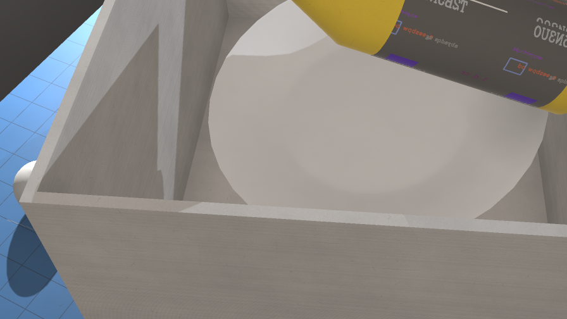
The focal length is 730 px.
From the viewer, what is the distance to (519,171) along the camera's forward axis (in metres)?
0.430

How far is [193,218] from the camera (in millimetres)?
320

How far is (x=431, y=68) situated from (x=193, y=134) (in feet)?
0.879

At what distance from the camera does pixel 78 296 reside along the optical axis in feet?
1.283

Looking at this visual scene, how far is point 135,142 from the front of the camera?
46.5cm

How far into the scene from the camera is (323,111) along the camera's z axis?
502mm

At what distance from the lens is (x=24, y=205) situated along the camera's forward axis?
0.328 metres

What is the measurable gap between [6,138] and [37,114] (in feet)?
0.115

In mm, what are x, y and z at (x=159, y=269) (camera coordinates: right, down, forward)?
(-61, 54, 359)

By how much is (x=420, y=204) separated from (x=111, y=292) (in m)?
0.189

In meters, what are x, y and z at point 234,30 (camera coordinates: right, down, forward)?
(-0.049, -0.128, 0.726)

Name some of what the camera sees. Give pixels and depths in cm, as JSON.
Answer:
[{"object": "plate", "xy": [360, 128], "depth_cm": 48.9}]

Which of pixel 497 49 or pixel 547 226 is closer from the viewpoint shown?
pixel 547 226

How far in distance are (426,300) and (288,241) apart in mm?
79

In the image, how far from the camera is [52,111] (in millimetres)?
672

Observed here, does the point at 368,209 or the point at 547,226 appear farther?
the point at 368,209

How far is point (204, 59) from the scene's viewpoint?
644mm

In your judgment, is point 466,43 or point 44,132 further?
point 44,132
